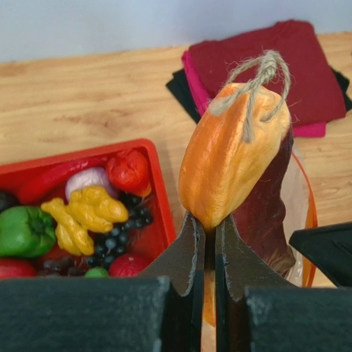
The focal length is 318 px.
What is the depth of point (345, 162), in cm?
59.1
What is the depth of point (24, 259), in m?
0.447
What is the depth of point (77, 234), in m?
0.452
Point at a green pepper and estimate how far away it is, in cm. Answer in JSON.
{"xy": [17, 231], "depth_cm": 42.0}
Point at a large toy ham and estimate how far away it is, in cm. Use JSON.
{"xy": [230, 154], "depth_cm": 11.1}
